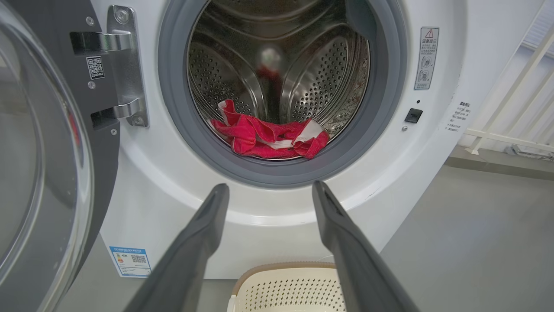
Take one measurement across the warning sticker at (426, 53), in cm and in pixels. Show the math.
Actual size ≈ 7.7 cm
Edges: (423, 89), (430, 27)
Apparent size = √((430 - 423)² + (89 - 27)²) = 62 px
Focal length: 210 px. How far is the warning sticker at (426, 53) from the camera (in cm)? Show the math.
Distance = focal length · actual size / apparent size = 210 · 7.7 / 62 = 26.1 cm
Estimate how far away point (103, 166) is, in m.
0.216
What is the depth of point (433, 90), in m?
0.291
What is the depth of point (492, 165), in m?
1.152
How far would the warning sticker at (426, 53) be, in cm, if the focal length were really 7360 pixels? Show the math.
Distance = focal length · actual size / apparent size = 7360 · 7.7 / 62 = 914.1 cm
